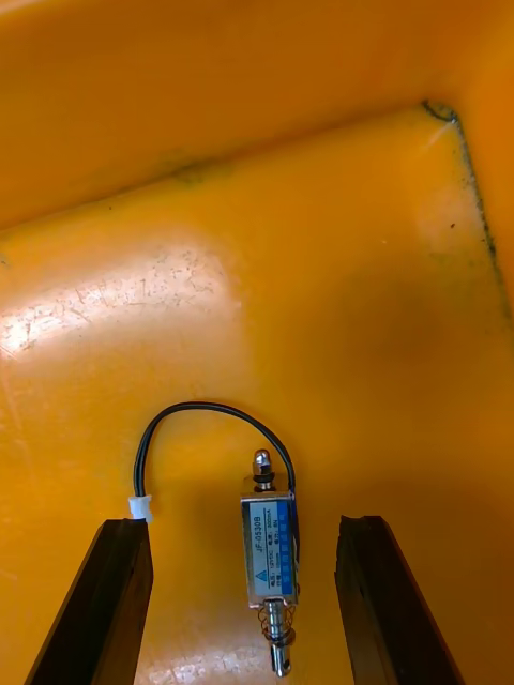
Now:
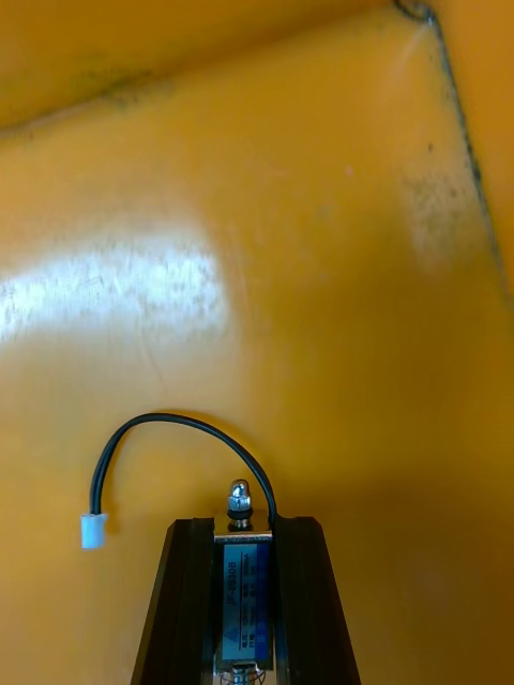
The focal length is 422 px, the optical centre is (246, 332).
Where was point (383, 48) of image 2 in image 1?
[413, 141]
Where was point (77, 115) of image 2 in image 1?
[150, 190]
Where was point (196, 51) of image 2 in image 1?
[255, 143]
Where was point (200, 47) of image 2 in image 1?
[259, 140]
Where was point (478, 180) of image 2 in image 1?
[493, 254]
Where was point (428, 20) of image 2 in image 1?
[452, 121]
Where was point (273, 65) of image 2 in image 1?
[319, 153]
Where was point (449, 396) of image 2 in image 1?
[466, 439]
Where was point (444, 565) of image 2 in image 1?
[462, 588]
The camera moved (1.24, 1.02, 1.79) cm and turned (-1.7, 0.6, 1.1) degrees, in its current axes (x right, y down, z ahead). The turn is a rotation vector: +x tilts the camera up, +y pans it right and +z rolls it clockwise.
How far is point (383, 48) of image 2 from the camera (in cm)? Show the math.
Match in image 1: (413, 141)
Lens distortion: small
Without the rotation = (413, 141) rotated by (1.7, -0.6, -1.1) degrees = (406, 123)
Shift in y = 123 − 48 = 75 px
Pixels from centre = 123 − 332 = -209 px
Depth = (focal length × move down − pixels from centre × move ahead) / shift = (422 × 1.02 − (-209) × 1.79) / 75 = (430.44 − (-374.11)) / 75 = 804.55 / 75 = 10.7 cm
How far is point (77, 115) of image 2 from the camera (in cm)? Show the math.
Match in image 1: (150, 190)
Lens distortion: small
Without the rotation = (150, 190) rotated by (1.7, -0.6, -1.1) degrees = (141, 177)
Shift in x = 141 − 77 = 64 px
Pixels from centre = 141 − 246 = -105 px
Depth = (focal length × move right − pixels from centre × move ahead) / shift = (422 × 1.24 − (-105) × 1.79) / 64 = (523.28 − (-187.95)) / 64 = 711.23 / 64 = 11.1 cm
